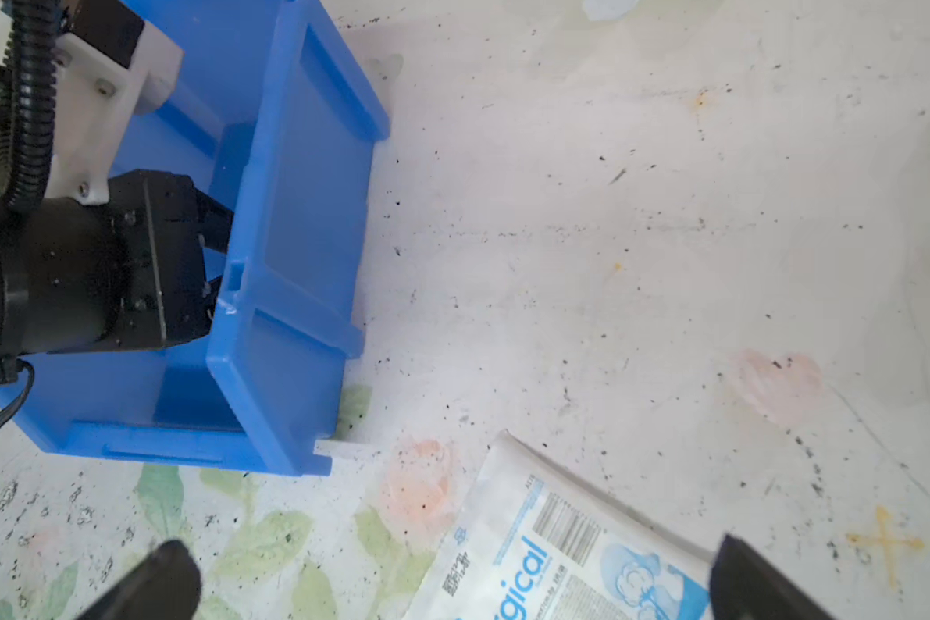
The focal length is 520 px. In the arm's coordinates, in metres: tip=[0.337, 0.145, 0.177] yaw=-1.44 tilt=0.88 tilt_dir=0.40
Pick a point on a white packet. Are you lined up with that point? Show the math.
White packet: at (561, 603)
Going straight down, the gripper lands at: (556, 515)
Offset right in the picture ≈ -0.001 m
Offset up in the picture ≈ -0.033 m
Picture right, in the arm's axes = (cos(yaw), sin(yaw)) = (cos(-1.44), sin(-1.44)) = (0.130, -0.991)
Picture up, in the arm's axes = (-sin(yaw), cos(yaw)) = (0.991, 0.130)
Move = offset right × picture right + offset up × picture up = -0.001 × (0.130, -0.991) + (-0.033) × (0.991, 0.130) = (-0.033, -0.003) m
Goal = tip + move = (0.337, 0.145) + (-0.033, -0.003) = (0.304, 0.142) m
Length of the move = √((-0.033)² + (-0.003)²) = 0.033 m
Lined up (within 0.02 m)? 0.033 ≥ 0.02, so no
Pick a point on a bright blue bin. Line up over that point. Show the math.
Bright blue bin: at (233, 402)
Going straight down, the gripper lands at: (556, 515)
Offset right in the picture ≈ -0.113 m
Offset up in the picture ≈ 0.041 m
Picture right, in the arm's axes = (cos(yaw), sin(yaw)) = (cos(-1.44), sin(-1.44)) = (0.130, -0.991)
Picture up, in the arm's axes = (-sin(yaw), cos(yaw)) = (0.991, 0.130)
Move = offset right × picture right + offset up × picture up = -0.113 × (0.130, -0.991) + 0.041 × (0.991, 0.130) = (0.026, 0.117) m
Goal = tip + move = (0.337, 0.145) + (0.026, 0.117) = (0.363, 0.262) m
Length of the move = √(0.026² + 0.117²) = 0.120 m
Already lined up (within 0.02 m)? 0.120 ≥ 0.02, so no
